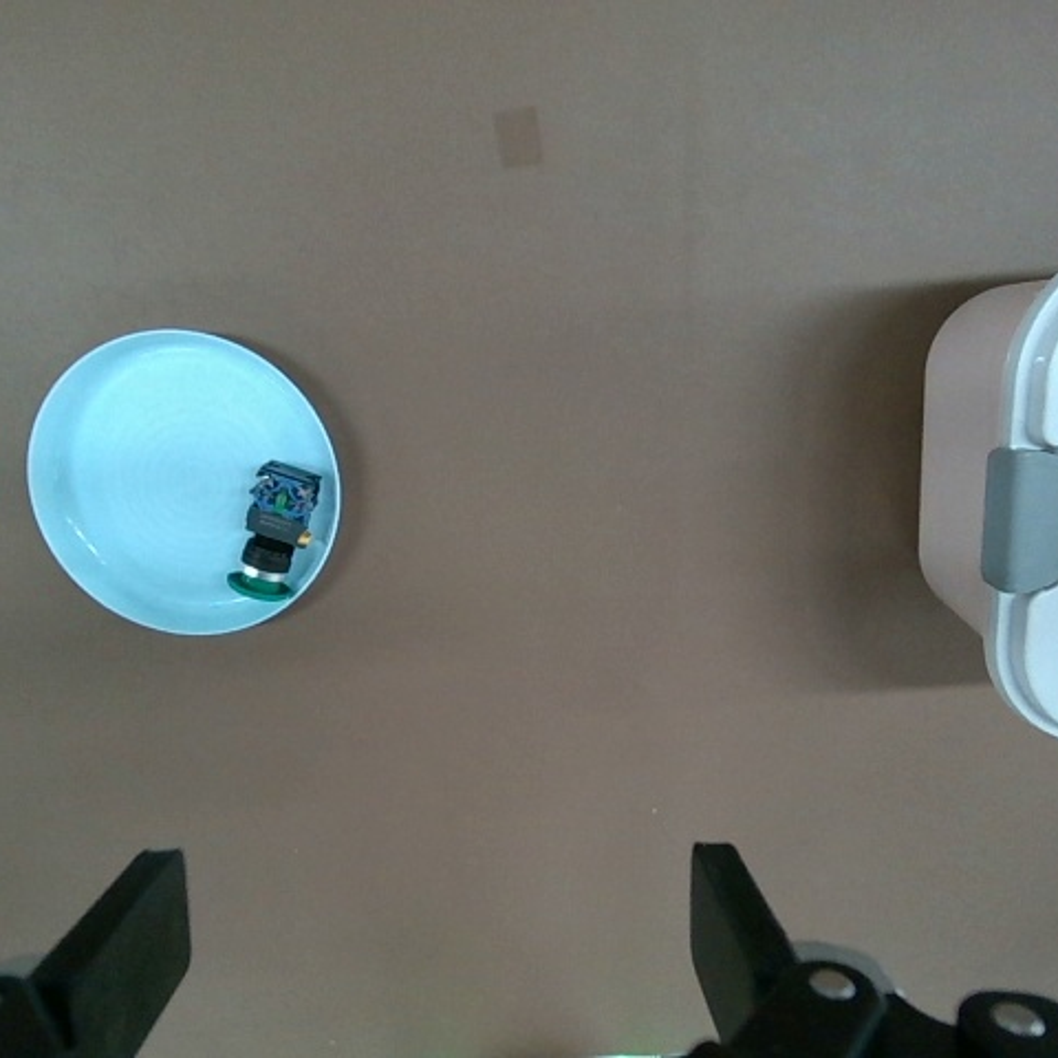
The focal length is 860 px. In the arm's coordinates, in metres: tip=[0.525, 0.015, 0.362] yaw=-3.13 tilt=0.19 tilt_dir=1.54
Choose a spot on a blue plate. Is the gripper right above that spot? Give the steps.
Blue plate: pixel (155, 430)
Where the gripper would land: (485, 471)
Gap right in the picture ≈ -0.198 m
Gap up in the picture ≈ 0.029 m
Picture right, in the arm's axes = (cos(yaw), sin(yaw)) = (cos(-3.13), sin(-3.13)) = (-1.000, -0.012)
Picture up, in the arm's axes = (-sin(yaw), cos(yaw)) = (0.012, -1.000)
Move = gap right * picture right + gap up * picture up = -0.198 * (-1.000, -0.012) + 0.029 * (0.012, -1.000) = (0.198, -0.027) m
New position = tip + move = (0.525, 0.015) + (0.198, -0.027) = (0.723, -0.012) m
Distance to move = sqrt(0.198^2 + (-0.027)^2) = 0.200 m
Lined up (within 0.02 m)? 0.200 >= 0.02, so no
